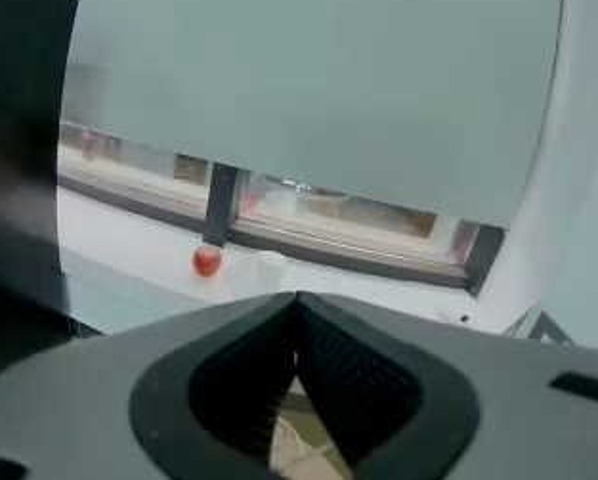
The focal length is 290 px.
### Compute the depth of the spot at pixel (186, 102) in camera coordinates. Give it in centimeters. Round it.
It's 69 cm away.

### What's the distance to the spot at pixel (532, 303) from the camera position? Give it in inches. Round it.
About 29 in.

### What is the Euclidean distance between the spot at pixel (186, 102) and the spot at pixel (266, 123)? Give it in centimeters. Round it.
23 cm

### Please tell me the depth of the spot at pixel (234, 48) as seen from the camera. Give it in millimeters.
616 mm.

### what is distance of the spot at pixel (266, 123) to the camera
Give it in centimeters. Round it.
70 cm from the camera.

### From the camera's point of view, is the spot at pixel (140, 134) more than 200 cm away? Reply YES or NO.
NO

